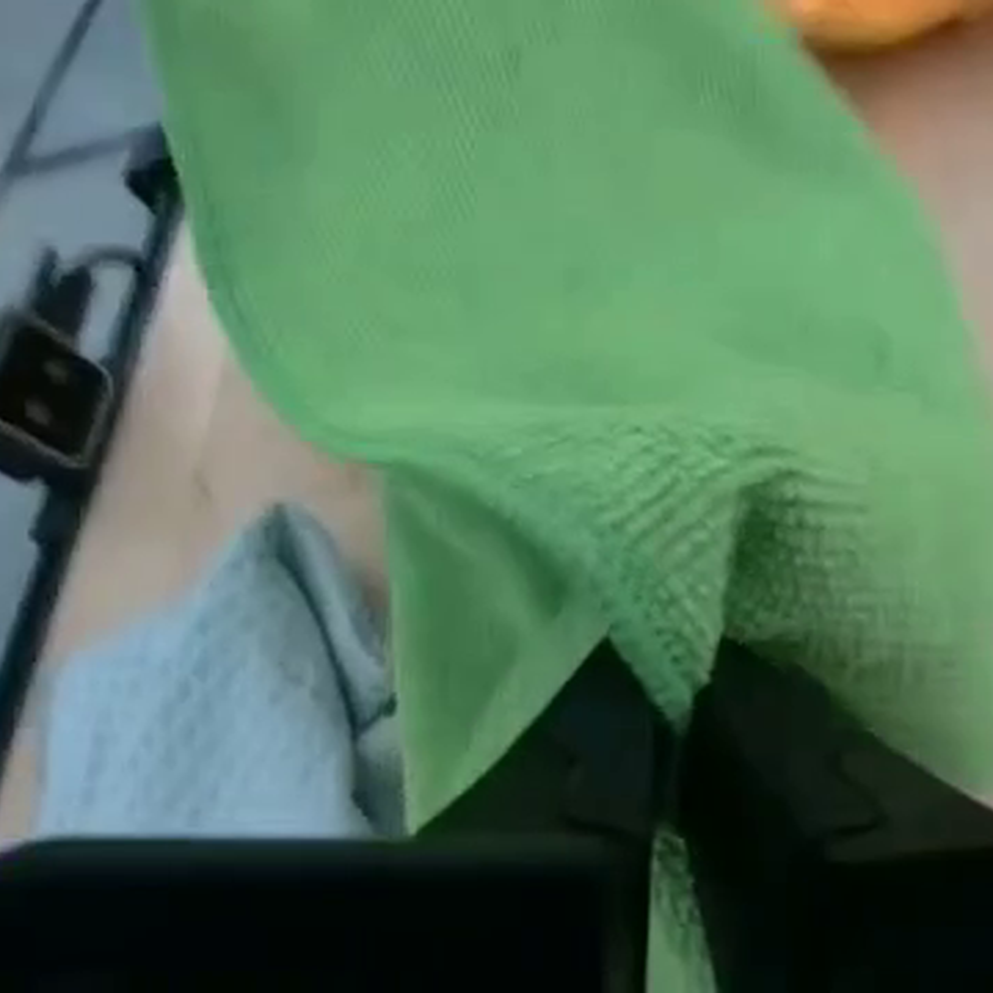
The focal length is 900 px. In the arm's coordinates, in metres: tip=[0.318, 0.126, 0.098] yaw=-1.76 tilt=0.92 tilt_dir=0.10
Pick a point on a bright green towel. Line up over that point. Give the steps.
Bright green towel: pixel (655, 467)
Spot straight below the gripper: (656, 653)
Offset right in the image: about 0.008 m
Offset up in the image: about 0.010 m
Image right, in the arm's axes = (cos(yaw), sin(yaw)) = (cos(-1.76), sin(-1.76)) = (-0.188, -0.982)
Image up, in the arm's axes = (-sin(yaw), cos(yaw)) = (0.982, -0.188)
Move = offset right * image right + offset up * image up = 0.008 * (-0.188, -0.982) + 0.010 * (0.982, -0.188) = (0.008, -0.010) m
Target = tip + move = (0.318, 0.126) + (0.008, -0.010) = (0.326, 0.116) m
Distance to move = sqrt(0.008^2 + (-0.010)^2) = 0.013 m
Already lined up (within 0.02 m)? 0.013 < 0.02, so yes
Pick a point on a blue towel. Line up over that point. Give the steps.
Blue towel: pixel (219, 729)
Spot straight below the gripper: (656, 653)
Offset right in the image: about -0.131 m
Offset up in the image: about 0.021 m, after correcting for the viewing angle (in raw pixels, the point is below the landing spot)
Image right, in the arm's axes = (cos(yaw), sin(yaw)) = (cos(-1.76), sin(-1.76)) = (-0.188, -0.982)
Image up, in the arm's axes = (-sin(yaw), cos(yaw)) = (0.982, -0.188)
Move = offset right * image right + offset up * image up = -0.131 * (-0.188, -0.982) + 0.021 * (0.982, -0.188) = (0.045, 0.125) m
Target = tip + move = (0.318, 0.126) + (0.045, 0.125) = (0.363, 0.251) m
Distance to move = sqrt(0.045^2 + 0.125^2) = 0.133 m
Already lined up (within 0.02 m)? 0.133 >= 0.02, so no
